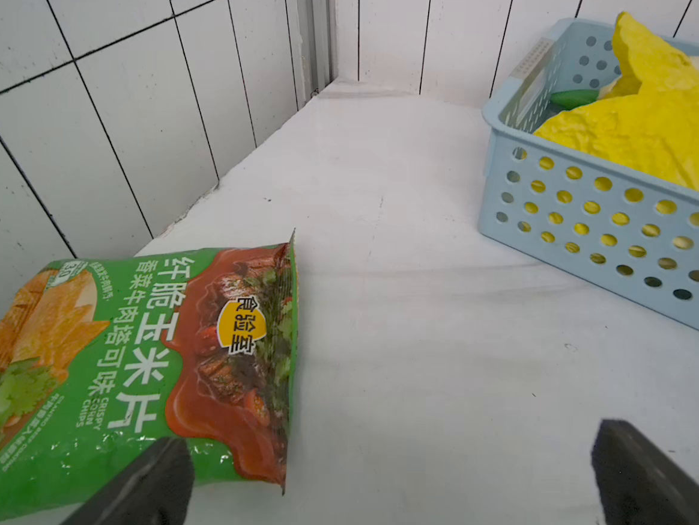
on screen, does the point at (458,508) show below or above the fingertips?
Below.
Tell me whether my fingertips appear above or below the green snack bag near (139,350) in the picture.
Below.
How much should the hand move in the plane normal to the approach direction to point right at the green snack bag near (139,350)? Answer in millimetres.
Left by 99 mm; down by 36 mm.
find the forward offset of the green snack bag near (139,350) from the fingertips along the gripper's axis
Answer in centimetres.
Around 6.9 cm.
